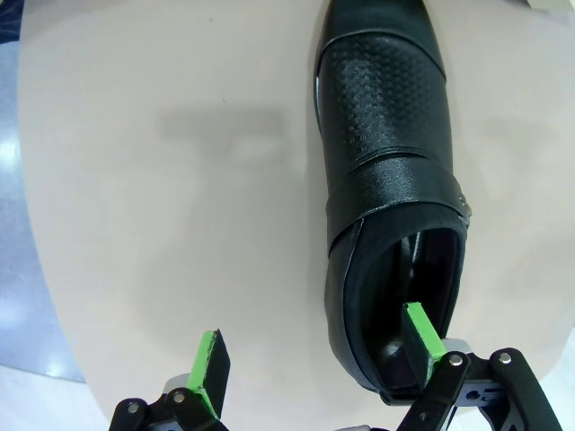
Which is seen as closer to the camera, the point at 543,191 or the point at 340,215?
the point at 340,215

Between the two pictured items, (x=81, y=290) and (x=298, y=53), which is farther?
(x=81, y=290)

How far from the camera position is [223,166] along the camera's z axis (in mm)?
212

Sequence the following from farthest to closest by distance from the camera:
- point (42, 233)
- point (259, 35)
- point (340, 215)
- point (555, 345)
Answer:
point (555, 345), point (42, 233), point (259, 35), point (340, 215)

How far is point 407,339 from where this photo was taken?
0.12 meters

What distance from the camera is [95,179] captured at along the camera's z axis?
205 millimetres

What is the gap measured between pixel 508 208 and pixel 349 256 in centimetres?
19.5

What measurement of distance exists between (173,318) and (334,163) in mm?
177

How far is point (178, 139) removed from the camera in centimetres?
20.4

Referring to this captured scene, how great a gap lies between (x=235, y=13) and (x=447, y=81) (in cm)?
15.8

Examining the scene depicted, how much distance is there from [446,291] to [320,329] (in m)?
0.12

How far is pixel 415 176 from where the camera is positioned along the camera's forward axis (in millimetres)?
135

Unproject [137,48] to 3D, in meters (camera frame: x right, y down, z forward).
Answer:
(-0.102, -0.115, 0.181)

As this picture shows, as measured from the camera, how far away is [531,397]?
6.6 centimetres

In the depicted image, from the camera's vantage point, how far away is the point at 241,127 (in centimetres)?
20.5

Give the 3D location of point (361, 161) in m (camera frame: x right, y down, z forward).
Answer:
(0.033, -0.028, 0.146)

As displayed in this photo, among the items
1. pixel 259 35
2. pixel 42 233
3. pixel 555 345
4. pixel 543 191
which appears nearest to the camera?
pixel 259 35

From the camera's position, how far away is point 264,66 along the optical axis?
19.5cm

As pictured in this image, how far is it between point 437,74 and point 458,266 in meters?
0.11

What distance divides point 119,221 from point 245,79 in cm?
13.3

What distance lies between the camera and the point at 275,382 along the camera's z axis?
275 mm

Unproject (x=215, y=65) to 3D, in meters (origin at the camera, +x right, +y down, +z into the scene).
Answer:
(-0.048, -0.101, 0.191)

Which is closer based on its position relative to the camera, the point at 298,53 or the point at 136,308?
the point at 298,53
